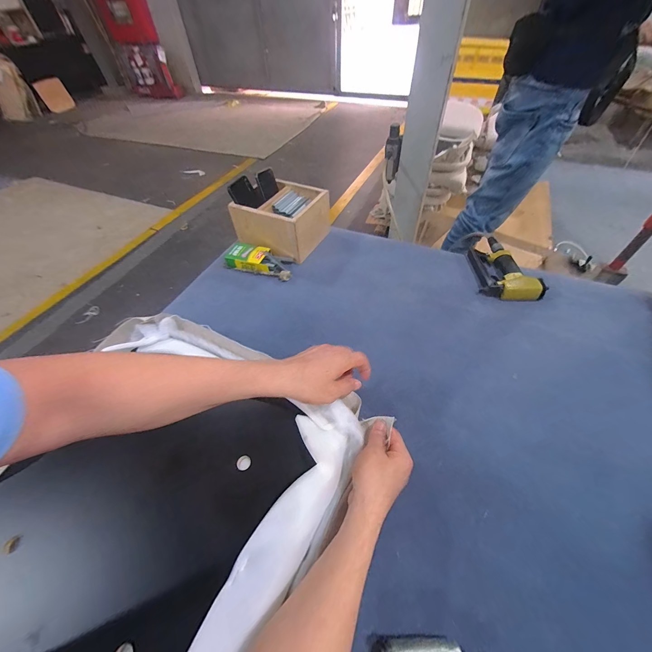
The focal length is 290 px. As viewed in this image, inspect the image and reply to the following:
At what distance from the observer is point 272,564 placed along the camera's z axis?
358mm

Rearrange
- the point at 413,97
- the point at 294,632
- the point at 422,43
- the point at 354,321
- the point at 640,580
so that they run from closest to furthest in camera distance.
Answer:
the point at 294,632 < the point at 640,580 < the point at 354,321 < the point at 422,43 < the point at 413,97

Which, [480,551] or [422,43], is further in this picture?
[422,43]

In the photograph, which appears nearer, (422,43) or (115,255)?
(422,43)

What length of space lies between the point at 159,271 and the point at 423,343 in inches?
82.01

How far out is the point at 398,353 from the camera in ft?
2.042

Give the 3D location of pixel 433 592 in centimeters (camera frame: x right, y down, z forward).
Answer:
(14.1, 34.9, 37.8)

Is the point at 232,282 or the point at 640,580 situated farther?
the point at 232,282

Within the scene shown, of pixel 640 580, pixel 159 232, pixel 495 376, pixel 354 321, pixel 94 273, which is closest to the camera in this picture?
pixel 640 580

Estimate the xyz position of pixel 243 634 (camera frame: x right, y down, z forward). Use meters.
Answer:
(-0.091, 0.340, 0.317)

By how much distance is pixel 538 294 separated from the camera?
68.5 cm

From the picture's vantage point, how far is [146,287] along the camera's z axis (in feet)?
6.516

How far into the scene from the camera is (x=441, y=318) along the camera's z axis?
0.683 m

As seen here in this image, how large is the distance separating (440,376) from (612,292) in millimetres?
508

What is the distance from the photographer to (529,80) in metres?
0.759

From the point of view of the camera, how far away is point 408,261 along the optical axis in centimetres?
83.0

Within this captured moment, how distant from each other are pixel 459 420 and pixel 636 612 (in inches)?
11.44

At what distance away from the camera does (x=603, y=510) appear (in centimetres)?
42.7

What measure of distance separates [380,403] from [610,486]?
1.195 ft

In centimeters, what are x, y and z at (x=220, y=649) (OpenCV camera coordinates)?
(-11.3, 34.7, 30.8)

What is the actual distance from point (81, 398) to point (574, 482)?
67.7 centimetres

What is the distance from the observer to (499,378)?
574 millimetres

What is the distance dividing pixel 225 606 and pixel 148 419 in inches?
9.25
